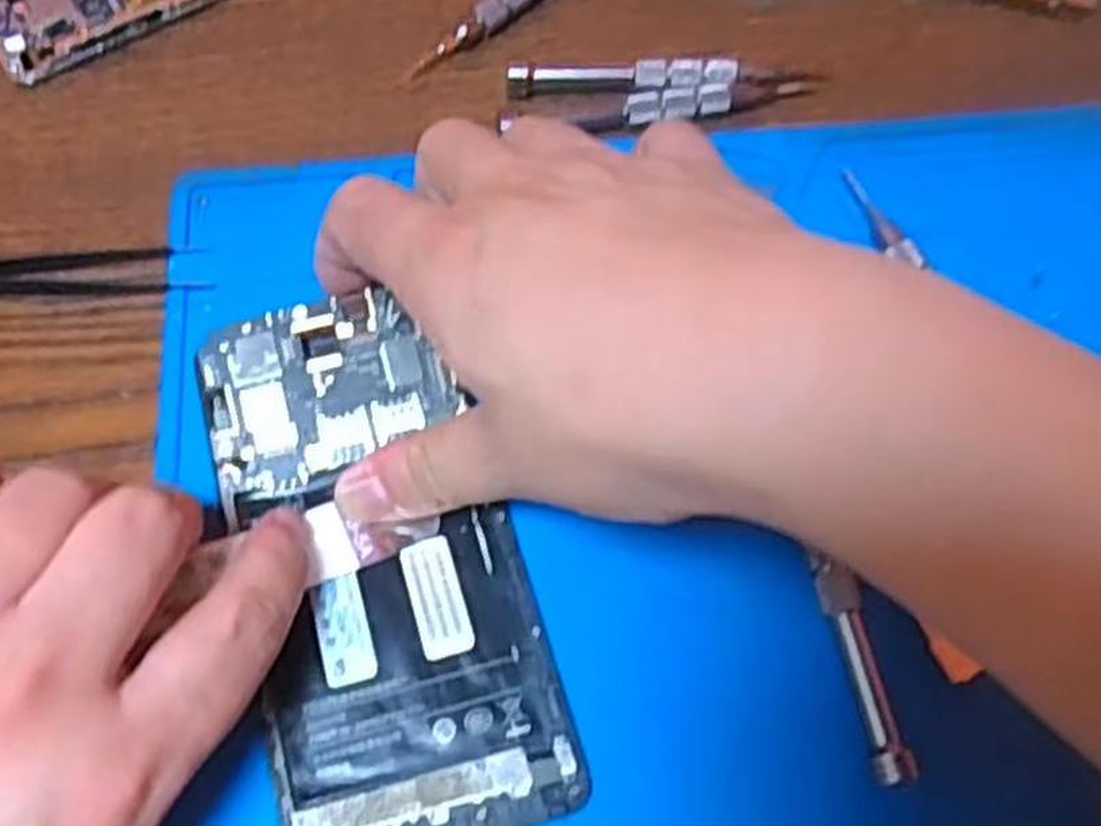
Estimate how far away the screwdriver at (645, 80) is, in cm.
34.0
